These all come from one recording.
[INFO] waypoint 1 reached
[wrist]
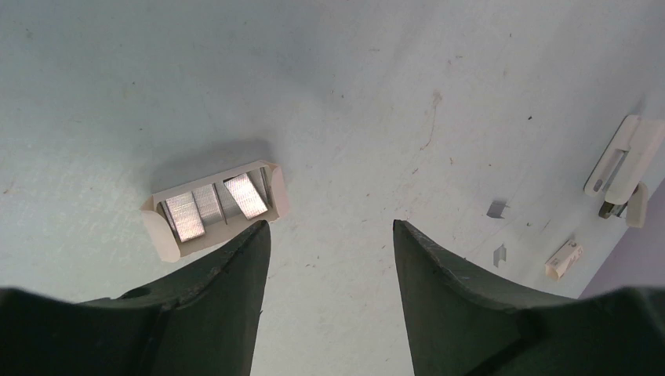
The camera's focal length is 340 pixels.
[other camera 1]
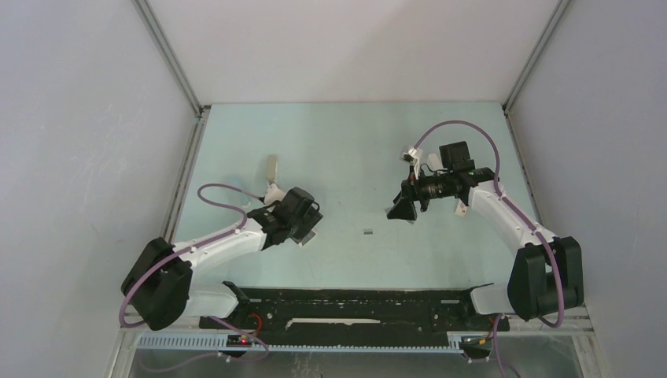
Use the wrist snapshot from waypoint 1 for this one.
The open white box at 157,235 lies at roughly 14.8 centimeters from the camera.
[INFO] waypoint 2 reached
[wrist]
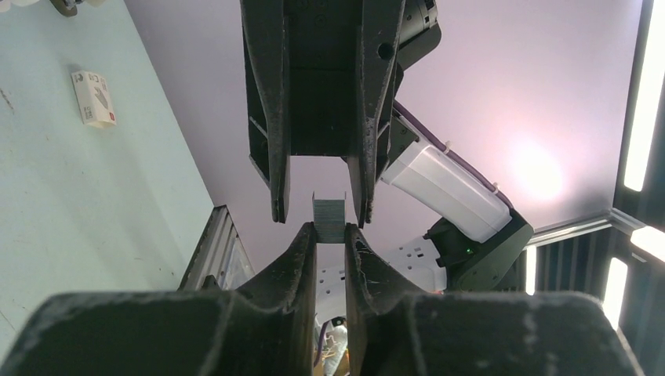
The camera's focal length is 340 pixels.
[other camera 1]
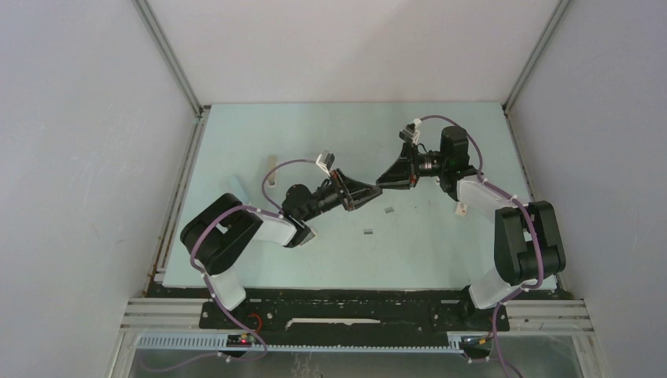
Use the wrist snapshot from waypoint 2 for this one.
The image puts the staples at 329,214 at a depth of 14.0 centimeters.
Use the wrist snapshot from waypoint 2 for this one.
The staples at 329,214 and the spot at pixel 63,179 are 28.8 centimeters apart.
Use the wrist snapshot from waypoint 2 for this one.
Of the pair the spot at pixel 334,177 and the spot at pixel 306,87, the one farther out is the spot at pixel 334,177.
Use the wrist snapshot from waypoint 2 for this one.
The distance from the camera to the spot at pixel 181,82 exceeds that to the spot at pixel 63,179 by 31.2 centimeters.
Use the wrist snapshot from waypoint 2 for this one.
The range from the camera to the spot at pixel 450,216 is 37.1 centimeters.
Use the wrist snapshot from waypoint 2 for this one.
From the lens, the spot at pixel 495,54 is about 63.7 centimeters away.
